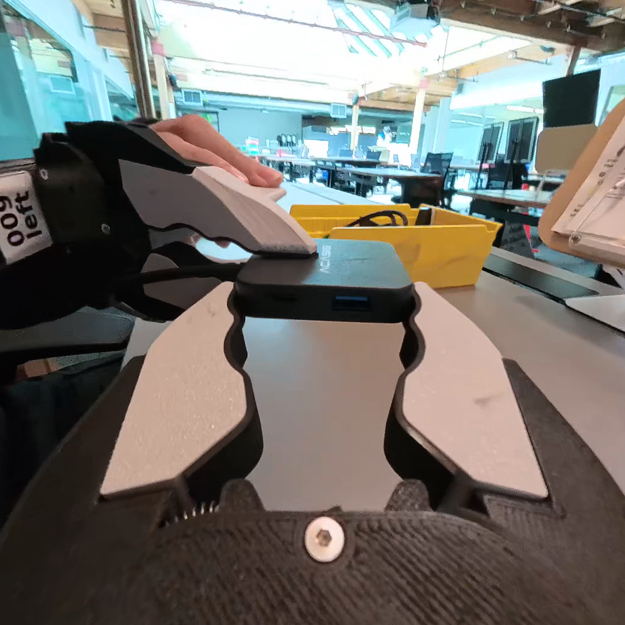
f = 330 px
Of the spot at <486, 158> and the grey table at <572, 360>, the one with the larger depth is the spot at <486, 158>.
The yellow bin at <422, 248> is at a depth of 47.4 centimetres.
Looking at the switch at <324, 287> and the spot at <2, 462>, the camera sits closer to the switch at <324, 287>.
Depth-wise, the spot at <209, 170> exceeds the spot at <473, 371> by 5.0 centimetres.
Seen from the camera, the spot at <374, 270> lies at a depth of 11.8 centimetres.
